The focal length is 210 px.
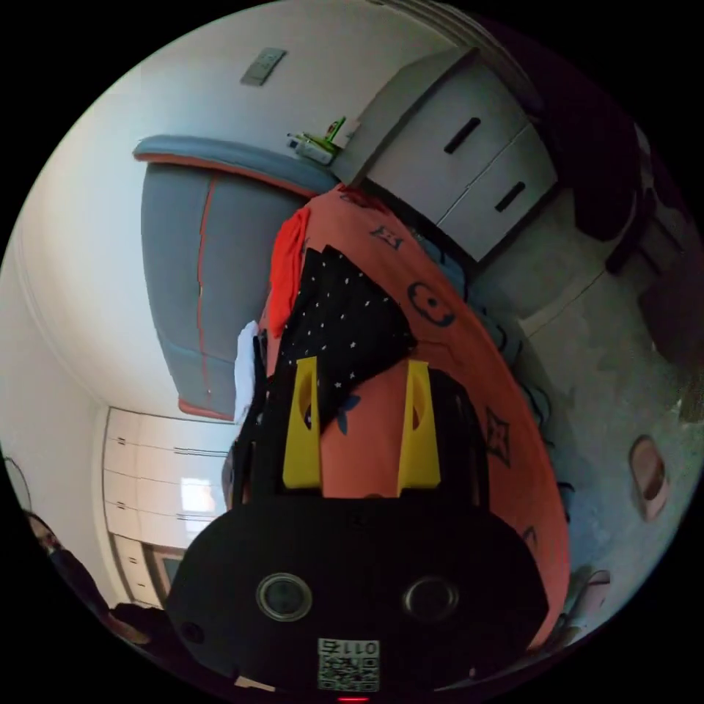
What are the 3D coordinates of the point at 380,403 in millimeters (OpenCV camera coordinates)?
(26, 42, 193)

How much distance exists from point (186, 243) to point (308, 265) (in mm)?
638

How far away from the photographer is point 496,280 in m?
0.62

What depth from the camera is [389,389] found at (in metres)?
0.20

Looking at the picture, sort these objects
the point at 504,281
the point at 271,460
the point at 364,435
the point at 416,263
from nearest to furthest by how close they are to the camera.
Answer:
1. the point at 271,460
2. the point at 364,435
3. the point at 416,263
4. the point at 504,281

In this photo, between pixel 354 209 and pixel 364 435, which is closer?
pixel 364 435

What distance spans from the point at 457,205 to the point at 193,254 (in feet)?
2.92

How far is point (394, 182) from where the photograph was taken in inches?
14.15

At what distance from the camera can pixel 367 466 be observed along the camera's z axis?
0.18 m

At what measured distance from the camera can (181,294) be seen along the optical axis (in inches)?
26.97

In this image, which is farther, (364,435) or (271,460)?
(364,435)

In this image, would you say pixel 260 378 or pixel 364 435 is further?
pixel 260 378

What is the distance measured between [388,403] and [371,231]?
308mm

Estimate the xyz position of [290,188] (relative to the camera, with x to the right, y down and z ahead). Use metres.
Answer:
(-0.189, -0.512, 0.473)

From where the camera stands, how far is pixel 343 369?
216 millimetres

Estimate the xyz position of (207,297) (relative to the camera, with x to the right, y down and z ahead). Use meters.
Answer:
(-0.629, -0.268, 0.730)

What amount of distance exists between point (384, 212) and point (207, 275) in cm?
69.6

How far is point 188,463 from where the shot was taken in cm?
207.1

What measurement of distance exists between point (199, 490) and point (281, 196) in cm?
329.4

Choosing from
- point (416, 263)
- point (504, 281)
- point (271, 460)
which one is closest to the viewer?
point (271, 460)

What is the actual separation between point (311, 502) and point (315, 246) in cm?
41.0

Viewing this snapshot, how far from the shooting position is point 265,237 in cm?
59.6

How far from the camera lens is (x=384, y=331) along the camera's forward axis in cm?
20.0
